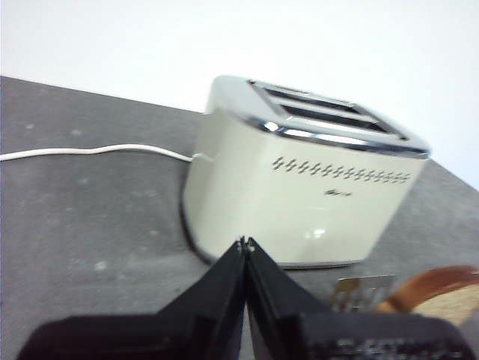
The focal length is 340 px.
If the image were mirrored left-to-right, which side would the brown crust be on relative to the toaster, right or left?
left
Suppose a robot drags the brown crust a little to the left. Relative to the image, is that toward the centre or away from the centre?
toward the centre
